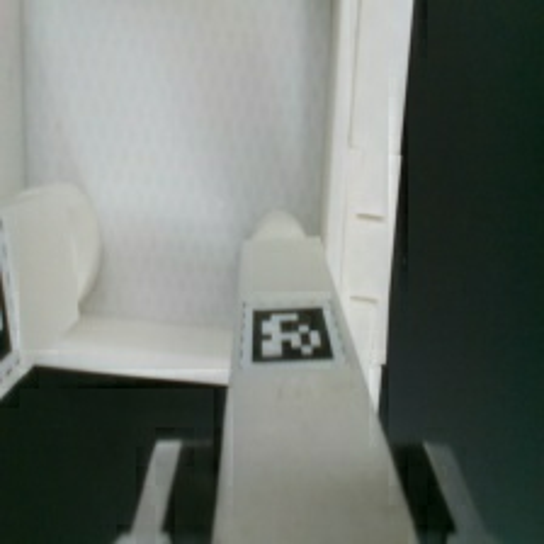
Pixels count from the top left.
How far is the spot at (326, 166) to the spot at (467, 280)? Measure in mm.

82 mm

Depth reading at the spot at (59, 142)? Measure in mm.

180 mm

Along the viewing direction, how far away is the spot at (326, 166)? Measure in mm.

171 mm

